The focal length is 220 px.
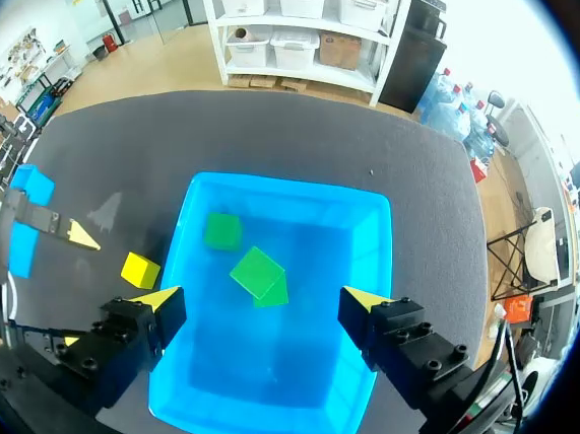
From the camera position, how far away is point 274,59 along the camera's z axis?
3.808ft

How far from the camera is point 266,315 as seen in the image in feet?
0.630

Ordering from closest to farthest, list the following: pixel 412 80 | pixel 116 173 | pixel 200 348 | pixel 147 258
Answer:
pixel 200 348 → pixel 147 258 → pixel 116 173 → pixel 412 80

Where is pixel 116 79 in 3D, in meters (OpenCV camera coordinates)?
(-2.024, -1.673, 1.515)

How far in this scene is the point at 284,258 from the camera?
0.696 feet

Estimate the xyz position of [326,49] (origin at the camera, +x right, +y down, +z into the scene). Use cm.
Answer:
(27.4, -111.5, 109.5)

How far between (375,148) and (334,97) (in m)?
1.274

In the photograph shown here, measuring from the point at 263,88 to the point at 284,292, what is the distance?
1525 mm

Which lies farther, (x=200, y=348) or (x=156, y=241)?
(x=156, y=241)

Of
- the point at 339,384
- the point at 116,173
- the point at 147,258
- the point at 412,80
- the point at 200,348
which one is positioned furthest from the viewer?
the point at 412,80

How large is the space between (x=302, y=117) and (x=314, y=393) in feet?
1.141

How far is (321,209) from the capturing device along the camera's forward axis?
0.610ft

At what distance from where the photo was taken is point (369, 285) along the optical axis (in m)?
0.163

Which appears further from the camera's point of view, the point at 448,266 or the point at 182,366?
the point at 448,266

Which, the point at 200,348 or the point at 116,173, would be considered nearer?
the point at 200,348

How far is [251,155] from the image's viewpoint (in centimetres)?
26.1

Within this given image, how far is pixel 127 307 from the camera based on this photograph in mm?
59

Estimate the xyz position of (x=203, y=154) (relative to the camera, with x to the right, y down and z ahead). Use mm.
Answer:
(-114, -84, 262)

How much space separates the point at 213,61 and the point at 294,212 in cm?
209.5

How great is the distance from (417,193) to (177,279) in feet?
0.960

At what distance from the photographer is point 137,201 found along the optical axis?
0.235m

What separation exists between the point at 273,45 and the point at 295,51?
138 millimetres

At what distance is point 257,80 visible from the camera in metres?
1.294
